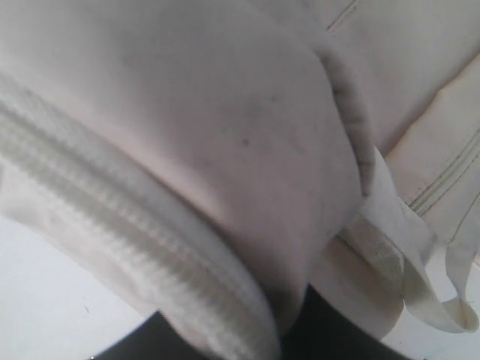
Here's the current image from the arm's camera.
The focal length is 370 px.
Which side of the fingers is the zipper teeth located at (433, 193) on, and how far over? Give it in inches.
right 4.0
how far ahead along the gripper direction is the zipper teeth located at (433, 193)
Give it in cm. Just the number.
7.9
